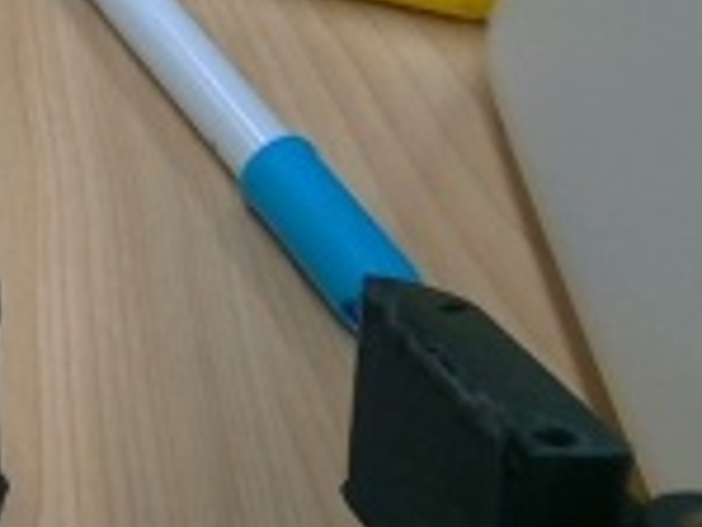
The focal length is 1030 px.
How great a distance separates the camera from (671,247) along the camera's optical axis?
0.177 m

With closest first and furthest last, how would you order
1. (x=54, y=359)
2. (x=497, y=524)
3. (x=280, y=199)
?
(x=497, y=524), (x=54, y=359), (x=280, y=199)

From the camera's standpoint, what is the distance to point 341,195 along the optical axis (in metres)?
0.204

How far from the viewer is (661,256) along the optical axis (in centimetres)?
18.0

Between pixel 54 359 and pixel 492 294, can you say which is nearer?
pixel 54 359

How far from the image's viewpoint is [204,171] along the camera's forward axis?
0.221 metres

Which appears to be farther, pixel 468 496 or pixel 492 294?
pixel 492 294

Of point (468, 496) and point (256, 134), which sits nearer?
point (468, 496)

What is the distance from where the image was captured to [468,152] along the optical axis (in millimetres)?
243

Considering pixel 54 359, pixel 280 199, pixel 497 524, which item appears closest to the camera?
pixel 497 524

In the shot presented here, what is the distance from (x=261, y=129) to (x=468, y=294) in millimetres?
53

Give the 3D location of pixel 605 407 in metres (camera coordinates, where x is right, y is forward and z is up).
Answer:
(0.046, 0.208, -0.027)

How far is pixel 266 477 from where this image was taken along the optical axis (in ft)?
0.589

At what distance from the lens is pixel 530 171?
0.224 m

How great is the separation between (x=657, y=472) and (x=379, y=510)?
0.097 metres

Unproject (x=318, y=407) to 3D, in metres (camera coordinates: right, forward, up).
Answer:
(-0.007, 0.191, -0.026)

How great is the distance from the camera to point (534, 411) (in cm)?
8.2

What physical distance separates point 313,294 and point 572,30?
6.8 centimetres

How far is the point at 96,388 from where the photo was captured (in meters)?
0.181

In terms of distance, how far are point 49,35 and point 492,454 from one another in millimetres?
190

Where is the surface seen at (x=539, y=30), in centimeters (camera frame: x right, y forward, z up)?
(3.5, 21.8, 4.6)

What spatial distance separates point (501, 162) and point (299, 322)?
6.8cm

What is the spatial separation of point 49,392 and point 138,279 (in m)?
0.031
